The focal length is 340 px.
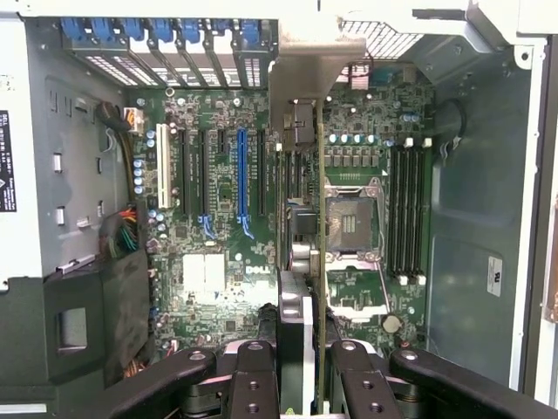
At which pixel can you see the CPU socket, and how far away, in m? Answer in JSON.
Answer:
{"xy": [353, 223], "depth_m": 0.374}

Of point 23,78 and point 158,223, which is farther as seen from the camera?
point 158,223

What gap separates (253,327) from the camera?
1.256 feet

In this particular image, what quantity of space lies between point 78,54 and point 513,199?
335 mm

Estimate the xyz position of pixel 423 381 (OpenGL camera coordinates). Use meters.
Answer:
(0.039, -0.045, -0.091)

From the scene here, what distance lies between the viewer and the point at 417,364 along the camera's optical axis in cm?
9.4

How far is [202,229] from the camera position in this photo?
36.9 cm

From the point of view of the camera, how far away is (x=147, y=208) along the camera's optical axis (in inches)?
14.29

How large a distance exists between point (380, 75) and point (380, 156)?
0.273 ft

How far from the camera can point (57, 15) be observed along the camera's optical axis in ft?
0.680

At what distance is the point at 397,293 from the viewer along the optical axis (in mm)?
385

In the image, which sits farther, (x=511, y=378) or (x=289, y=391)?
(x=511, y=378)

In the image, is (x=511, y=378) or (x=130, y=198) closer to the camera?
(x=511, y=378)

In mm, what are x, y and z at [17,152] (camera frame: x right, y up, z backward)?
(-166, 39, -216)

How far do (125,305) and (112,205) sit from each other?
0.097 m

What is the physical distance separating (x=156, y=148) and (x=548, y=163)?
0.336 metres

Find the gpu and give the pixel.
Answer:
(320,201)

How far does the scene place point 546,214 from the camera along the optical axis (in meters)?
0.229

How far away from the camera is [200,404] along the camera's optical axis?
0.300 feet
